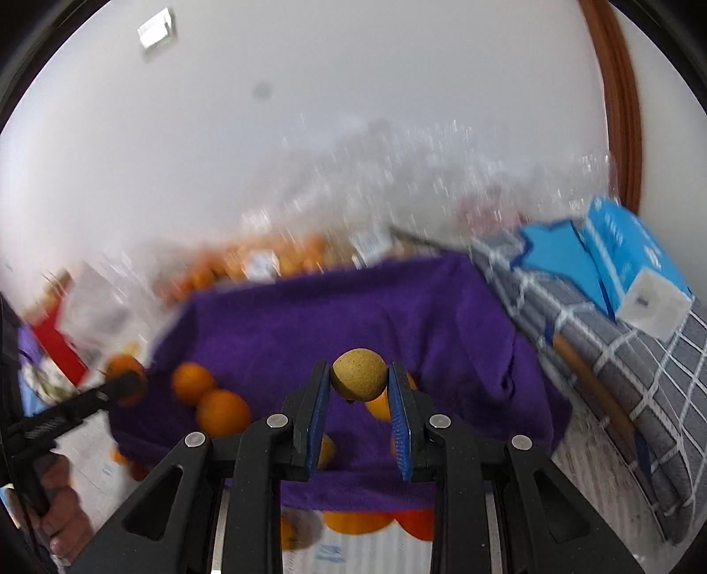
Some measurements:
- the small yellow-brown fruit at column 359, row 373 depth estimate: 11 cm
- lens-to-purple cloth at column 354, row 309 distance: 27 cm
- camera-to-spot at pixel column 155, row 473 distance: 5 cm
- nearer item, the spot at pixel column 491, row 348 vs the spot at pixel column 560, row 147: The spot at pixel column 491, row 348
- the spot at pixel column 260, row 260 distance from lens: 35 cm
